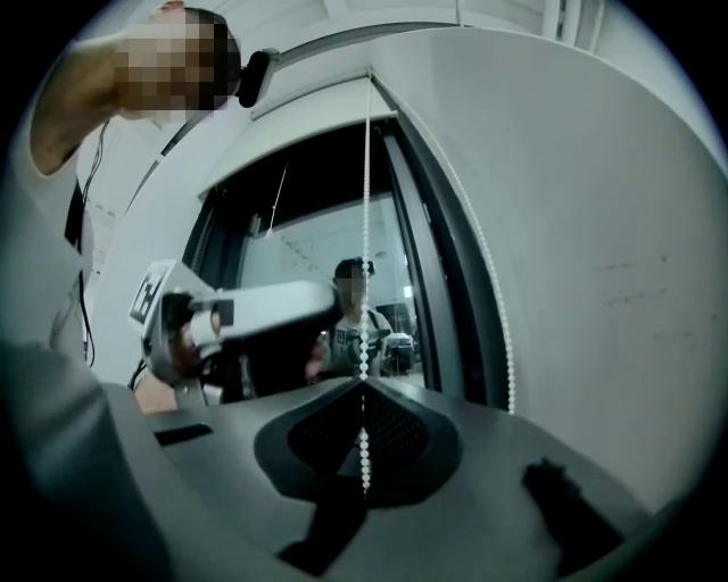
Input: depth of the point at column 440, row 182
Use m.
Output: 0.251 m
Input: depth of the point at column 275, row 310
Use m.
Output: 0.100 m
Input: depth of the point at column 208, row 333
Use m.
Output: 0.088 m
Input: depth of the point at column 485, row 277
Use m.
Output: 0.195 m
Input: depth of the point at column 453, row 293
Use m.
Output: 0.236 m
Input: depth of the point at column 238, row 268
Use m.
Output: 0.595 m
